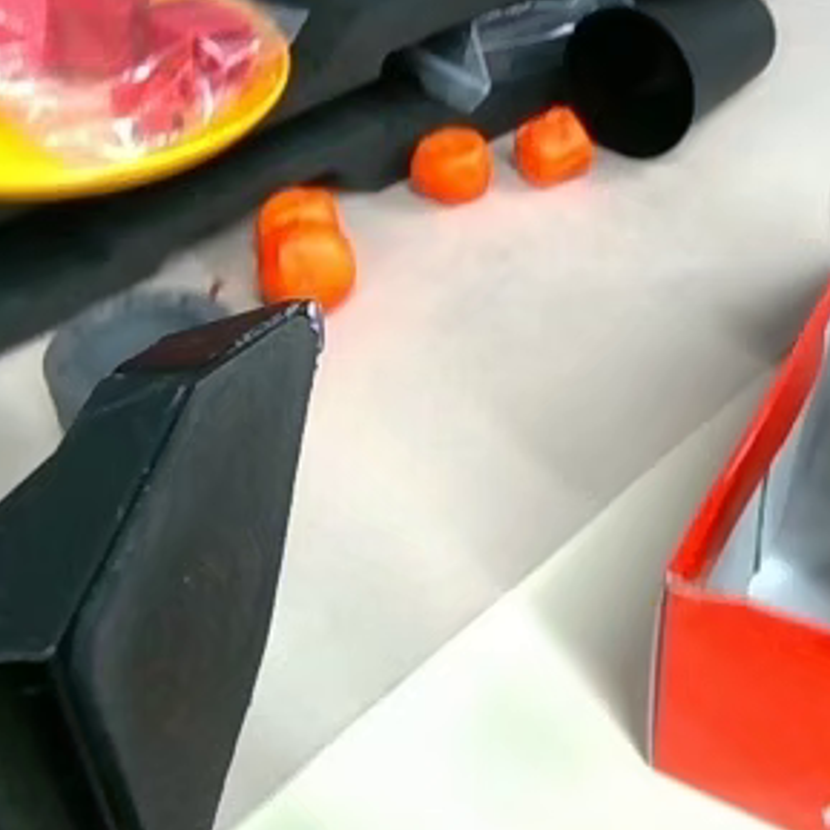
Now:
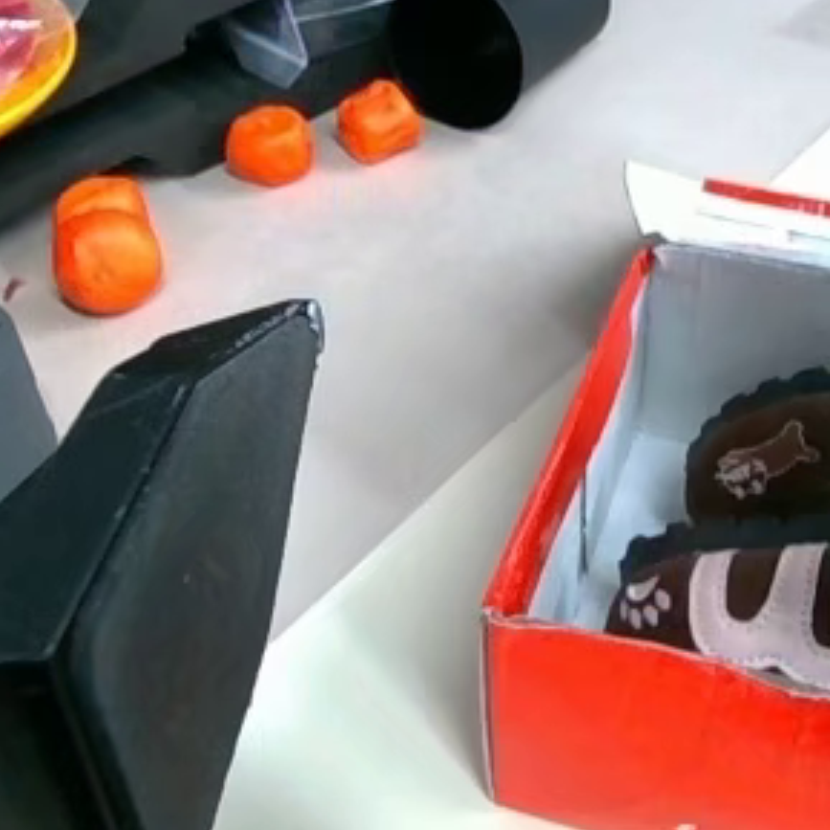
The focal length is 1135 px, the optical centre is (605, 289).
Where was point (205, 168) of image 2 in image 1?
[389, 185]
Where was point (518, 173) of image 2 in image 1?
[686, 202]
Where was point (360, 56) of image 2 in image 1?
[538, 84]
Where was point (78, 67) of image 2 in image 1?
[291, 87]
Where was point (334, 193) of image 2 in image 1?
[510, 214]
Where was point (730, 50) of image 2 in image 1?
out of view
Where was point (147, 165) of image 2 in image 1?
[339, 180]
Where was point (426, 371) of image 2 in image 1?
[604, 386]
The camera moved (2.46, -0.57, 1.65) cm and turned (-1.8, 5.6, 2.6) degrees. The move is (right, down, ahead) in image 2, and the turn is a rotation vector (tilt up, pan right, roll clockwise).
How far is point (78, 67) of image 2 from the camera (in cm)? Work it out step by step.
In image 1: (291, 87)
Lens distortion: small
Without the rotation = (291, 87) rotated by (1.8, -5.6, -2.6) degrees = (155, 60)
Shift in x = 155 - 78 = 77 px
Pixels from centre = 155 - 605 = -450 px
Depth = (focal length * move right - pixels from centre * move ahead) / shift = (1135 * 2.46 - (-450) * 1.65) / 77 = (2792.1 - (-742.5)) / 77 = 3534.6 / 77 = 45.9 cm
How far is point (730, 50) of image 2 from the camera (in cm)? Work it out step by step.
In image 1: out of view, so can't triangulate
Estimated depth ≈ 64.7 cm
